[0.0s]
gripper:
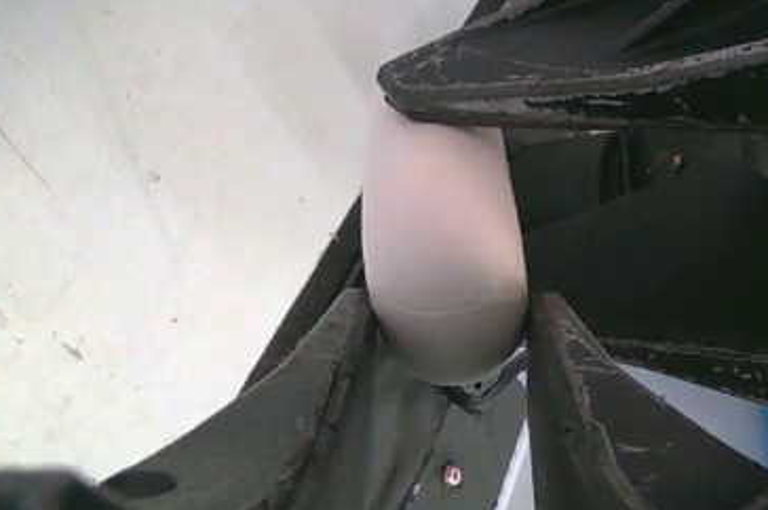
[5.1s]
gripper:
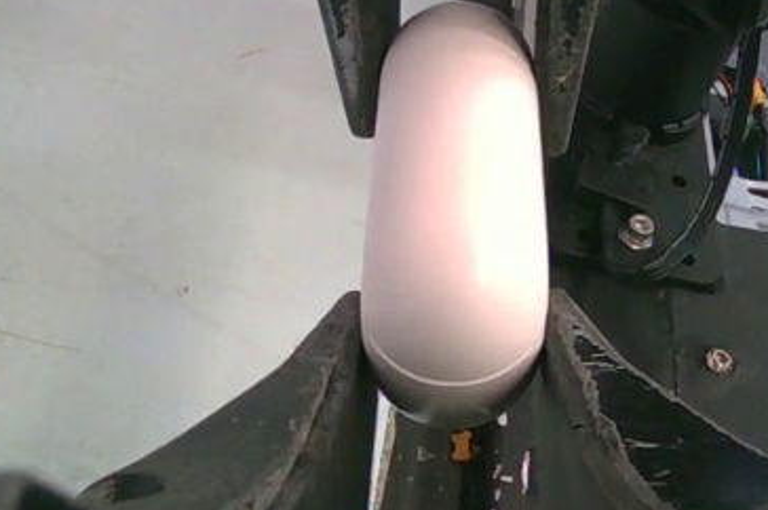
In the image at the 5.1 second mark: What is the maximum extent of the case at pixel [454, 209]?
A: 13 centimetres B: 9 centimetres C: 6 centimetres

C

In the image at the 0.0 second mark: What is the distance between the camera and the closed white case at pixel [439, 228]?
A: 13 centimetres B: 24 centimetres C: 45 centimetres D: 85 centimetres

A

